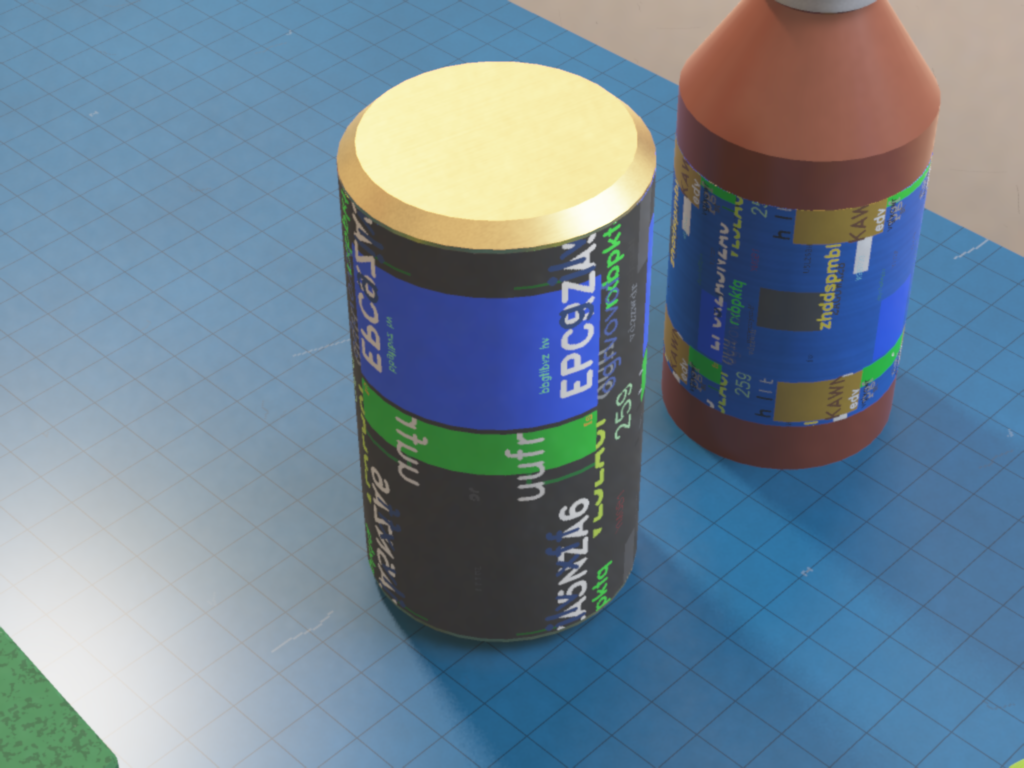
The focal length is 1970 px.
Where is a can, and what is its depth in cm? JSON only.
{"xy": [499, 343], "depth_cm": 39.8}
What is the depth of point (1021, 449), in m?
0.51
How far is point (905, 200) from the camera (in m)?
0.46
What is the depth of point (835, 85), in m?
0.44
